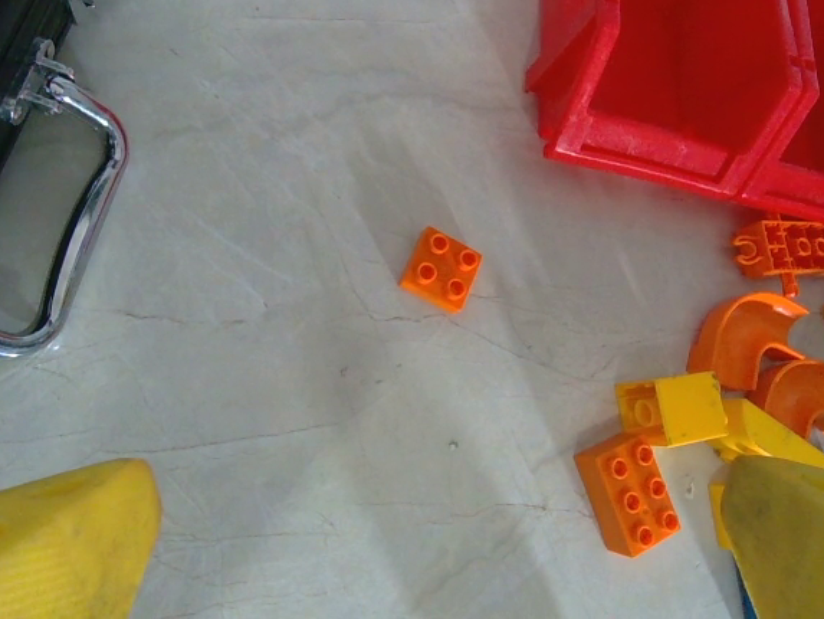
Wedging a spacer between the metal handle and the orange lego at (x=440, y=272), should it be placed just right or left of the metal handle in the image? right
From the viewpoint of someone looking out from the camera, is the metal handle on their left or right? left
